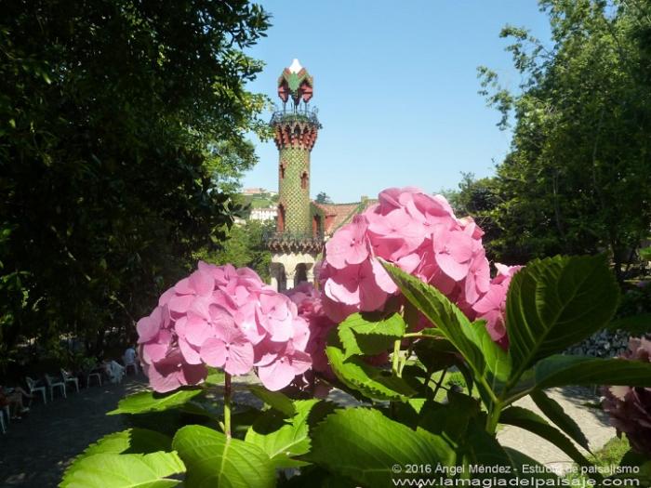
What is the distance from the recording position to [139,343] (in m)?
1.08

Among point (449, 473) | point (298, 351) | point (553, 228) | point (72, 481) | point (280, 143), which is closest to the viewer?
point (449, 473)

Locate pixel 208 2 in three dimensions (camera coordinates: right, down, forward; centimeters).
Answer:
(-118, -244, 511)

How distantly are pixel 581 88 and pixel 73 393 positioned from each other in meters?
20.5

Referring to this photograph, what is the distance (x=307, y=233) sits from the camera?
32.8 metres

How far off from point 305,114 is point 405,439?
3276 centimetres

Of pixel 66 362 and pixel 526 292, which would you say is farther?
pixel 66 362

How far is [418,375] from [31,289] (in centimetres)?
408

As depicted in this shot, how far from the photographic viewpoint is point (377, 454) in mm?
763

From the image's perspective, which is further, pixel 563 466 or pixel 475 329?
pixel 563 466

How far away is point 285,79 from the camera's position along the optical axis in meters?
32.8

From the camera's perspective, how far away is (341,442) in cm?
77

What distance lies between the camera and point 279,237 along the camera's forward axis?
32.8 meters

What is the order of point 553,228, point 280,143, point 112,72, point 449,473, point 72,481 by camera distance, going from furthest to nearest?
point 280,143
point 553,228
point 112,72
point 72,481
point 449,473

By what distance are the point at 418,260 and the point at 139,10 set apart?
16.6 ft

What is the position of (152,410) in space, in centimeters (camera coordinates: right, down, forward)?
(-35, 34, 102)

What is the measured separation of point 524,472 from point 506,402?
0.45ft

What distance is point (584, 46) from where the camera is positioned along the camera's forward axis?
22500 mm

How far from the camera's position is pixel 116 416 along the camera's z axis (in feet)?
42.2

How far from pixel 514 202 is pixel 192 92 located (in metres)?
19.1

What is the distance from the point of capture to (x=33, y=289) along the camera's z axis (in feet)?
14.0

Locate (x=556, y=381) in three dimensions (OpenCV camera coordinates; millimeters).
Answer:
(346, 206, 756)

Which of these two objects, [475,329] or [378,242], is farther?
[378,242]
